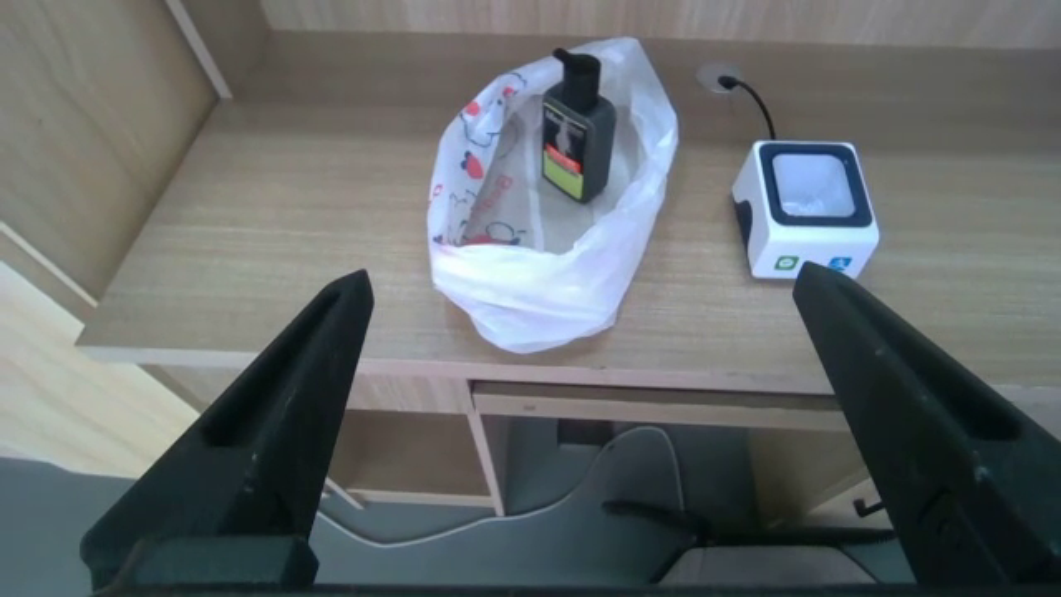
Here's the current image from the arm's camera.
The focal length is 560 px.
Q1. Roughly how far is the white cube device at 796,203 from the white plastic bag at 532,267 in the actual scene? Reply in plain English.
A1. ~24.5 cm

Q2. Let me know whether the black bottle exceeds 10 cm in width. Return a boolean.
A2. False

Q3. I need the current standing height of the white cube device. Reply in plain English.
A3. I'd say 6.7 cm.

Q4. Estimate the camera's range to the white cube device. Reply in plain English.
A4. Looks like 46.7 cm.

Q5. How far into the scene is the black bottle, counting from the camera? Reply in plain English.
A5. It's about 47.1 cm away.

